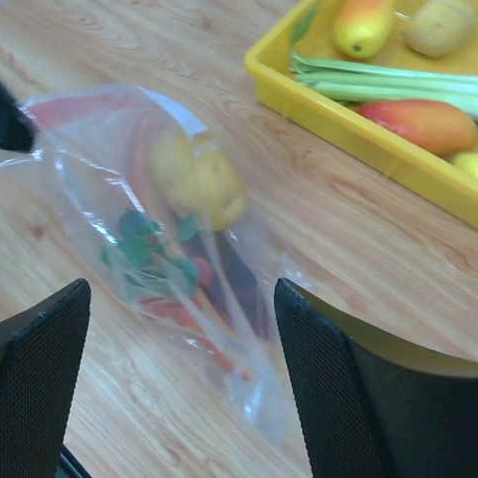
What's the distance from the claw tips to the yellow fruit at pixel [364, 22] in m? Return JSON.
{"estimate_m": 0.415}
